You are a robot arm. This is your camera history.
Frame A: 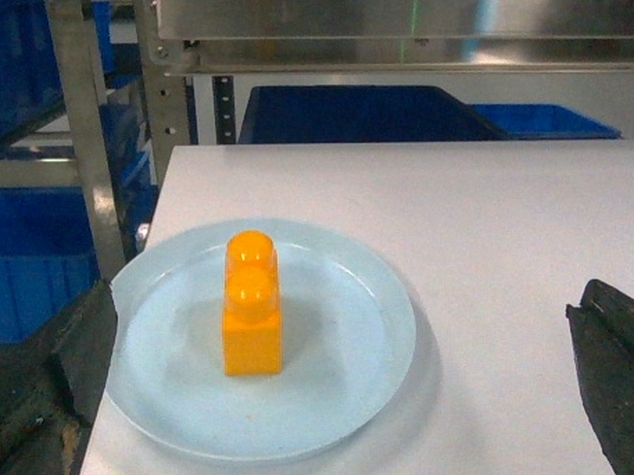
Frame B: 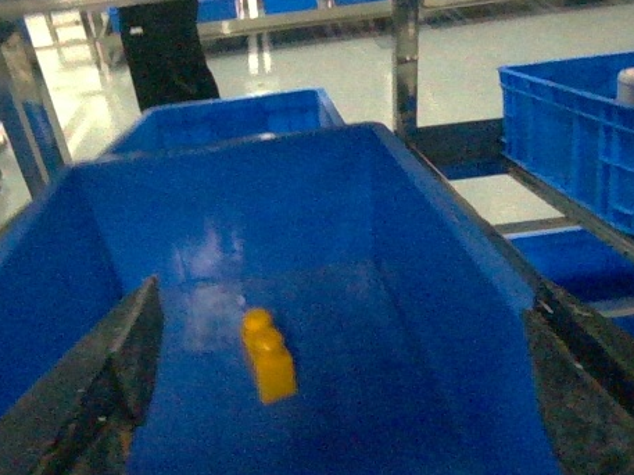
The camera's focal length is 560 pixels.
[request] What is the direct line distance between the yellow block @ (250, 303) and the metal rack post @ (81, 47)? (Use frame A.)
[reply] 40.5 cm
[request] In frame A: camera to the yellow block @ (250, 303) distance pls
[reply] 28.3 cm
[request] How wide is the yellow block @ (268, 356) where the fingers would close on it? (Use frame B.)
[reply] 3.8 cm
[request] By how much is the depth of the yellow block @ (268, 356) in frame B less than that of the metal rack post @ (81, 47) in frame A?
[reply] 11.2 cm
